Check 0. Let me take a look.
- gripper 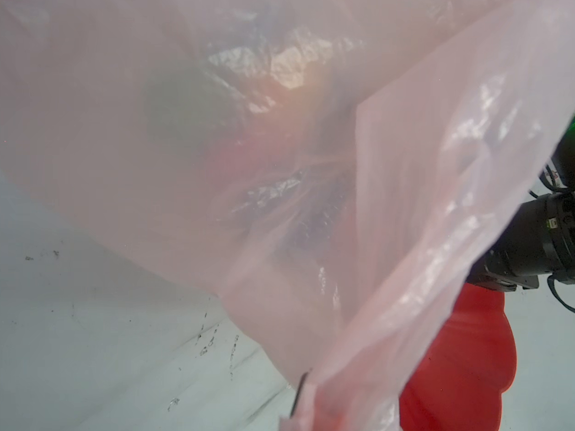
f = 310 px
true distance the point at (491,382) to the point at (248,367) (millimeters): 253
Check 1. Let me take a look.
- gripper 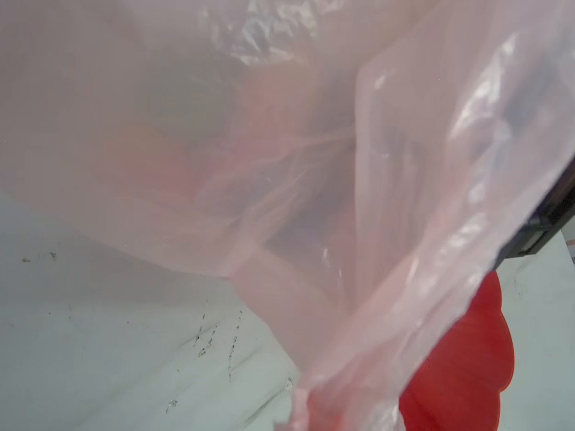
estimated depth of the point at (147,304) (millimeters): 232
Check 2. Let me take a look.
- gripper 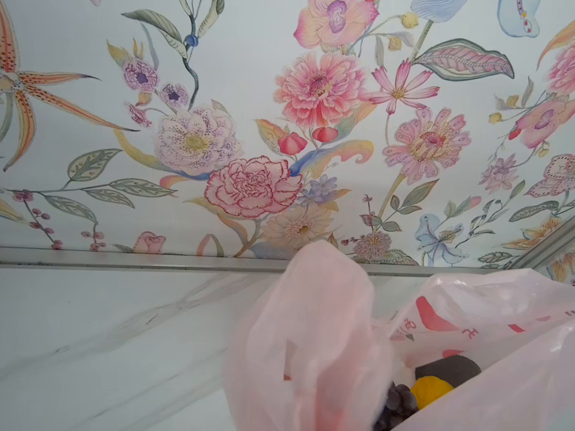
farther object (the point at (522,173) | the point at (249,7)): point at (522,173)
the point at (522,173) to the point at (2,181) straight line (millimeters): 860
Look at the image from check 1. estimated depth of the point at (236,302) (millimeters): 260
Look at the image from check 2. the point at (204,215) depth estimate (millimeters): 561
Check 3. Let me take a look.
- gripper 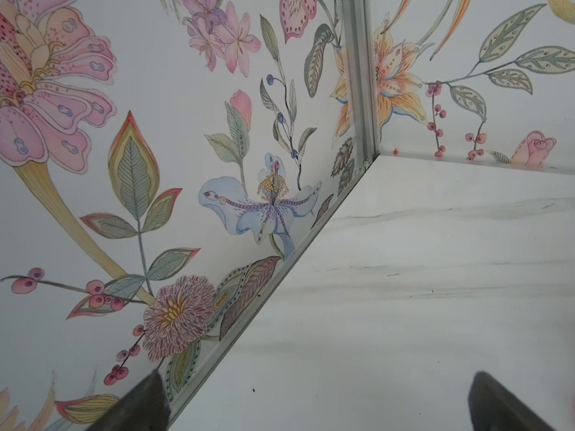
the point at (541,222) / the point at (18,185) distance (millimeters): 513
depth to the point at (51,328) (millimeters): 261
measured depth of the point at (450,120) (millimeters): 510
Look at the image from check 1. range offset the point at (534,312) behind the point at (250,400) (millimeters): 224
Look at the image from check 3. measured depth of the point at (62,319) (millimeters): 266
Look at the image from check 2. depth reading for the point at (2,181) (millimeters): 468
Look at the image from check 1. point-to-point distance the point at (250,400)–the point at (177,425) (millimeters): 52
